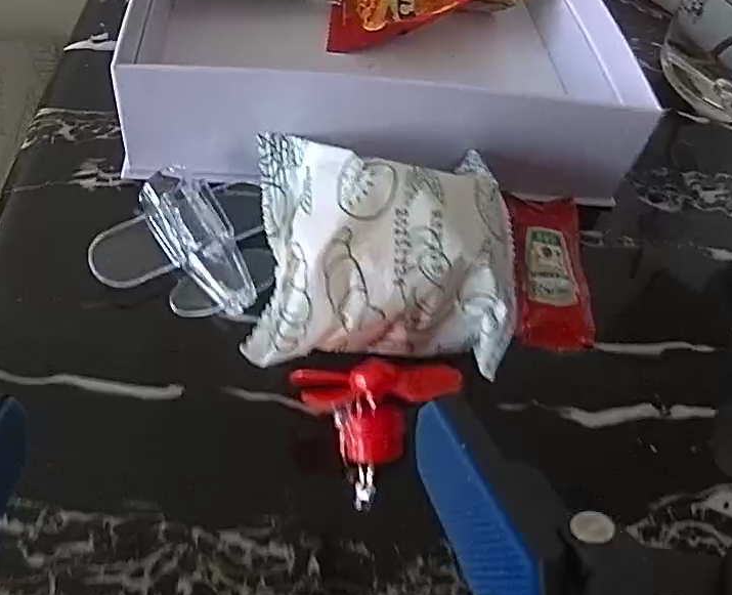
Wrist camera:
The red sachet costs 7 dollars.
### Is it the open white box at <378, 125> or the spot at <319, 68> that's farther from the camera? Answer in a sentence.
The spot at <319, 68> sits farther back.

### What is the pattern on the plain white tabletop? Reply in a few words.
It's black with white marbling

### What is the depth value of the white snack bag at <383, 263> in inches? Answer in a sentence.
That's 7.8 inches.

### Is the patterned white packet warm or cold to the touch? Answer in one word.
Unknown

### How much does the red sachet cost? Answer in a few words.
7 dollars

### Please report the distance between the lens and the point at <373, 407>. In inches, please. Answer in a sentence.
It's roughly 7.7 inches from the lens.

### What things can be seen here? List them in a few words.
Open box, packets, clear plastic item, red propeller-like object, gripper

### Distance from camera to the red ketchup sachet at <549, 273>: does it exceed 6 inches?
yes

